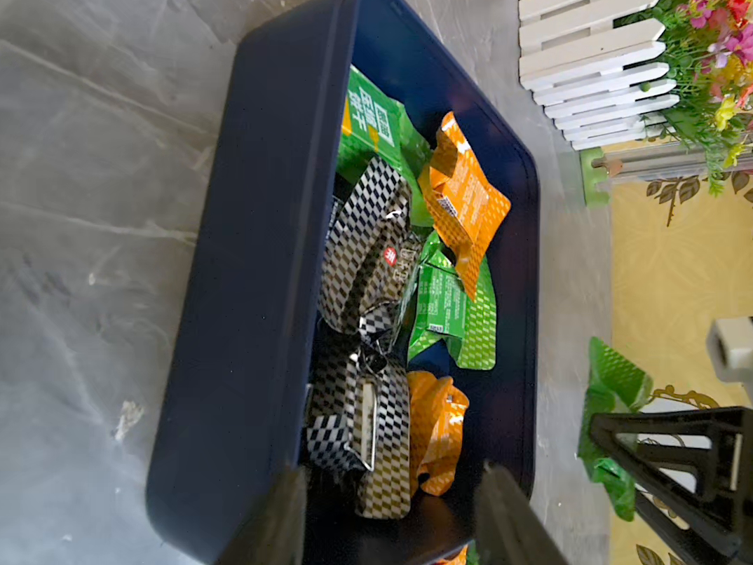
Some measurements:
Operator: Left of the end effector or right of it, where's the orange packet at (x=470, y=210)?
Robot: Going by the photo, right.
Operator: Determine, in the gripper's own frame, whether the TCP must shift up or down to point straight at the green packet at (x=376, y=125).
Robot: You'd move up.
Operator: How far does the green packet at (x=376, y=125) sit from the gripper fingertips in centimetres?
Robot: About 14.9 cm from the green packet at (x=376, y=125).
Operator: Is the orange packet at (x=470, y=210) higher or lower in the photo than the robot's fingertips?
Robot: In the photo, the orange packet at (x=470, y=210) appears higher than the robot's fingertips.
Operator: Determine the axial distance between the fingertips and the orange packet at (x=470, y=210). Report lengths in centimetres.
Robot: The orange packet at (x=470, y=210): 17.2 cm.
